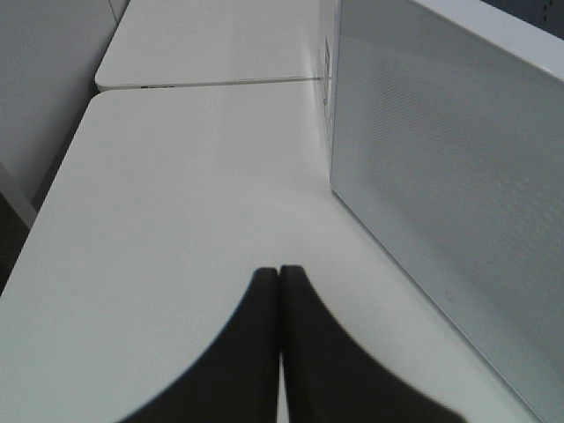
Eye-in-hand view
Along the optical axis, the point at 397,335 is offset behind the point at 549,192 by 0.14 meters.
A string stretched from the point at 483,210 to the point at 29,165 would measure 0.52 meters.
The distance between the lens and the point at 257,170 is 0.53 meters.
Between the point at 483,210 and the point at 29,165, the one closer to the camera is the point at 483,210.
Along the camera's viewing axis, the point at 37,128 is 0.57 meters out.
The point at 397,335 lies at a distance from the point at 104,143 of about 0.43 meters.
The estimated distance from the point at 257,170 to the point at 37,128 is 0.29 meters.
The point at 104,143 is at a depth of 0.58 meters.
